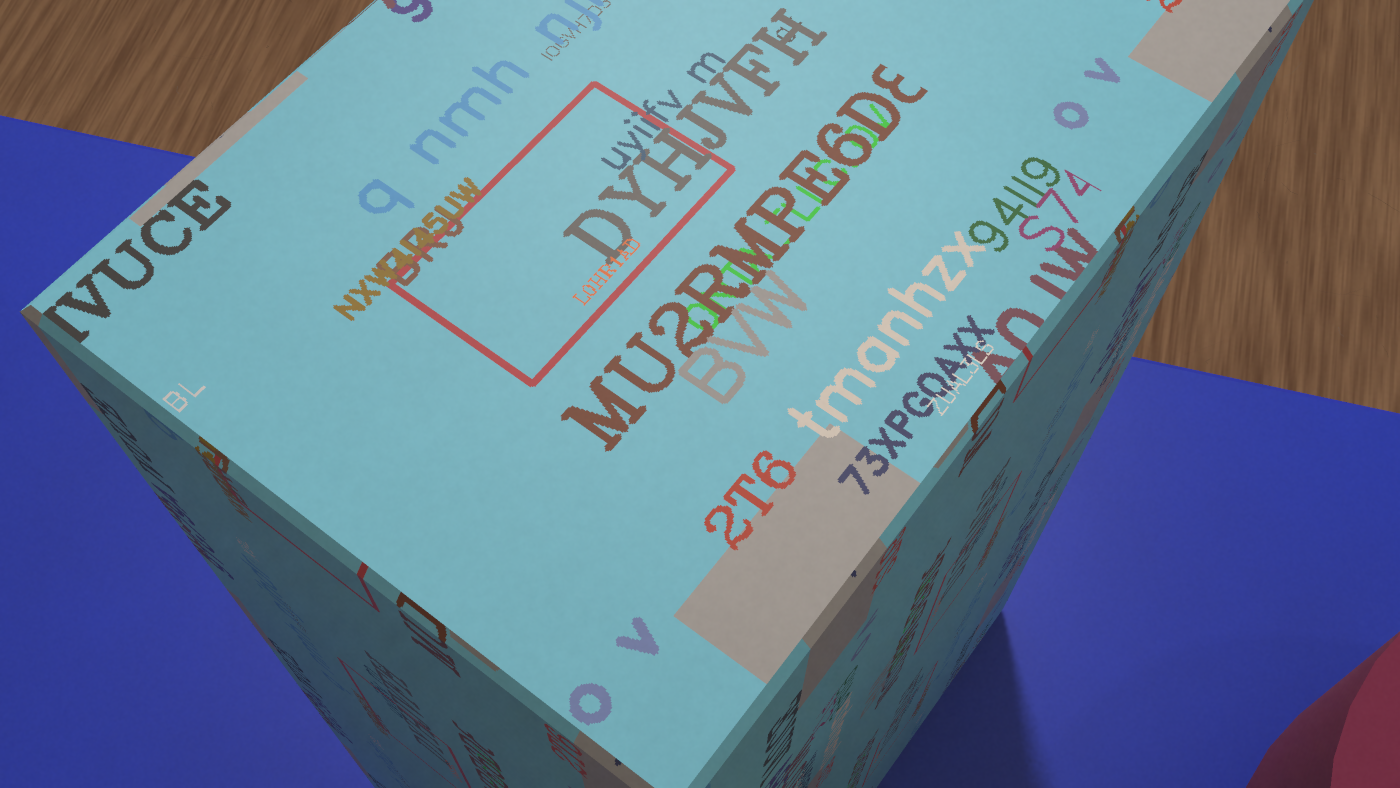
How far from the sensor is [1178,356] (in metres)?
1.121

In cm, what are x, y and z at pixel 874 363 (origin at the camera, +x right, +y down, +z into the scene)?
(1.3, -0.2, 11.5)

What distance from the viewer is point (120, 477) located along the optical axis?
0.294 m

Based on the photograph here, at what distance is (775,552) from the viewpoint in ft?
0.355

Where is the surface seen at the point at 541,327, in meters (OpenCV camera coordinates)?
(-0.012, -0.005, 0.117)

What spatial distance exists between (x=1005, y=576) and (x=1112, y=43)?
0.397 ft

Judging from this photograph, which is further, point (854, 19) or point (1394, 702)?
point (1394, 702)

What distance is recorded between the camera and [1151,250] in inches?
5.72

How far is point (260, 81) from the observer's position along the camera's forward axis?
1238 mm

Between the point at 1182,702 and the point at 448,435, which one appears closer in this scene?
the point at 448,435

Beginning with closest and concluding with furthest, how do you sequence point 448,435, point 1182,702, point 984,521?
point 448,435, point 984,521, point 1182,702

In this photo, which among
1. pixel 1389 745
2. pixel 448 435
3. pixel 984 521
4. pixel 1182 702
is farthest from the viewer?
pixel 1182 702

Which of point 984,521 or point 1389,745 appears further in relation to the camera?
point 1389,745

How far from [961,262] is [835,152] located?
0.56 inches

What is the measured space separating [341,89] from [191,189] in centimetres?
1.5

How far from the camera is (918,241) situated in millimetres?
121

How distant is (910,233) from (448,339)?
0.121ft

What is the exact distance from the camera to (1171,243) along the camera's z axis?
158mm

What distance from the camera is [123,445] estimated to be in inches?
5.39

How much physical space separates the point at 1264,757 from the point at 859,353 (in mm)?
188

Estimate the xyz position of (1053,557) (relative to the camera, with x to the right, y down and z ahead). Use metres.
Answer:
(0.066, 0.031, 0.287)

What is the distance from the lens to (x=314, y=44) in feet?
4.123

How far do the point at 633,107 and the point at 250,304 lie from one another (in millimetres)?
35
